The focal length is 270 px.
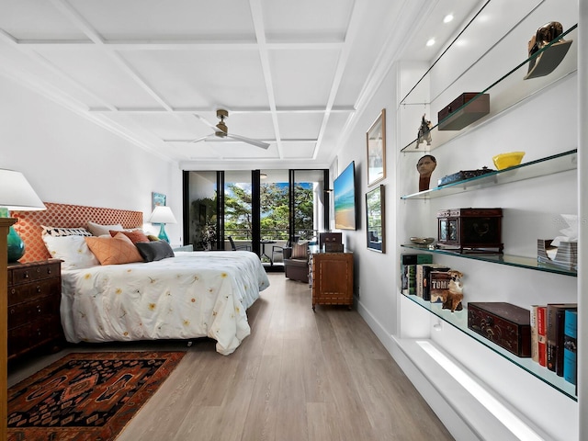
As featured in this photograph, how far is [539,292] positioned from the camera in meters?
1.26

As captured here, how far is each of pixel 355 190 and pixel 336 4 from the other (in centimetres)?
222

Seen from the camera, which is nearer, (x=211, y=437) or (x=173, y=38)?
(x=211, y=437)

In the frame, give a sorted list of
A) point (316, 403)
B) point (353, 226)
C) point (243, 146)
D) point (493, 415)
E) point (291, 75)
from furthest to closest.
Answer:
1. point (243, 146)
2. point (353, 226)
3. point (291, 75)
4. point (316, 403)
5. point (493, 415)

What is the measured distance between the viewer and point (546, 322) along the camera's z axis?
1.01 metres

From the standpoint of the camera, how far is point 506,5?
149 cm

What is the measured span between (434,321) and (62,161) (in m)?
4.30

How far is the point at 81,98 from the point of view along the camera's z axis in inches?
128

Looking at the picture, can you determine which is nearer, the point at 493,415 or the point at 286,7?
the point at 493,415

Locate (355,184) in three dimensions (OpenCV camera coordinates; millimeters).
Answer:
(835, -496, 3752)

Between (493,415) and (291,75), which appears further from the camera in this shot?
(291,75)

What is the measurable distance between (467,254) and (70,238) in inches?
141

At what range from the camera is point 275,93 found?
3.16 m

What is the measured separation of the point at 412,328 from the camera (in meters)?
2.28

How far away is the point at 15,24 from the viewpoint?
203 centimetres

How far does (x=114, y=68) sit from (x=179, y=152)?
2959mm

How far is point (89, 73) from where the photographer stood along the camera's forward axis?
2729mm

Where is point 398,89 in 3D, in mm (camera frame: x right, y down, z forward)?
(871, -1093, 2293)

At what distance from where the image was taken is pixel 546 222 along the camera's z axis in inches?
48.6

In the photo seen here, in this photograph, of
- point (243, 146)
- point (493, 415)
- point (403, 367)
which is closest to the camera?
point (493, 415)

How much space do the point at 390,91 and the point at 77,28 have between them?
255cm

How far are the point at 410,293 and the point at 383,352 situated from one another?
677 mm

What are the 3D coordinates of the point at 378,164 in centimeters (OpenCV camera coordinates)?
(86, -56, 279)
